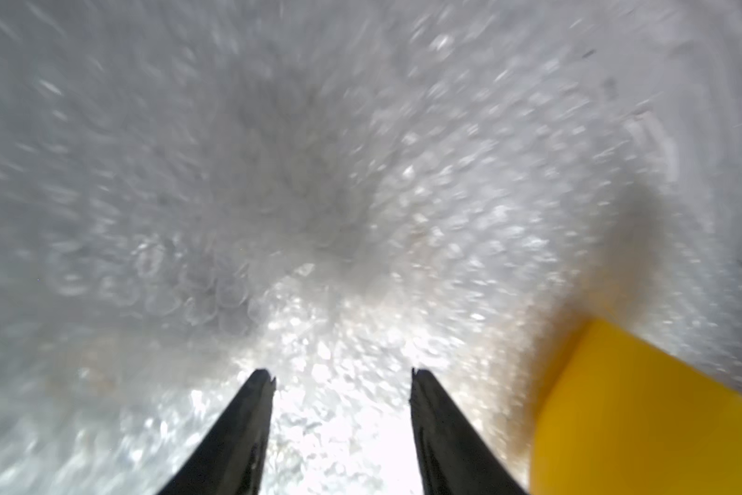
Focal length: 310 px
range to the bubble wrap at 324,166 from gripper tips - 6.7 cm
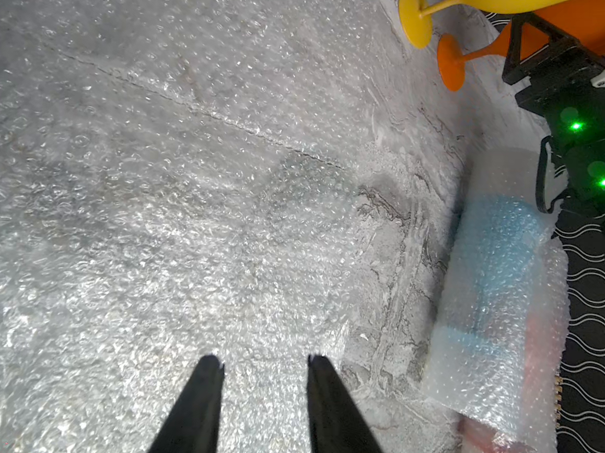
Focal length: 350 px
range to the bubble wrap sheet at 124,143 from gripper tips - 17.3 cm
